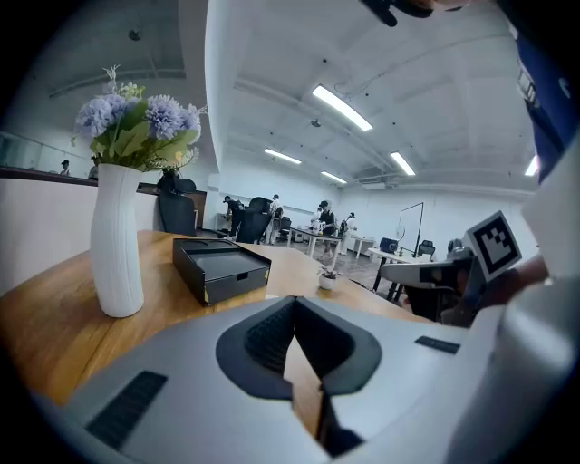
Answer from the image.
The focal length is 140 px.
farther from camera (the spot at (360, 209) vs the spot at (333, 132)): the spot at (360, 209)
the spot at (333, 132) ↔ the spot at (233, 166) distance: 3.6 m
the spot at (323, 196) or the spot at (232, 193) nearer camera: the spot at (232, 193)
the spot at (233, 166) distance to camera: 4.5 m
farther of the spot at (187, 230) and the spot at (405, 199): the spot at (405, 199)
